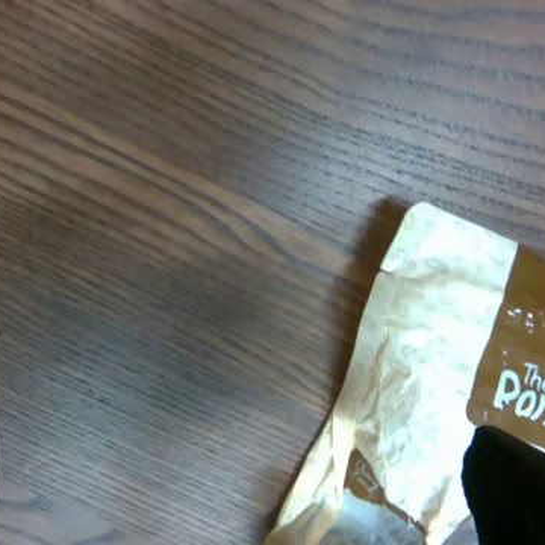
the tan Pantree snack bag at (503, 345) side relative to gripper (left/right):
Right.
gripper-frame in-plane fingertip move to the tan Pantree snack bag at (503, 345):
Right 9.9 centimeters, then down 2.7 centimeters.
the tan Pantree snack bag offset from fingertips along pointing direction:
7.4 centimeters.
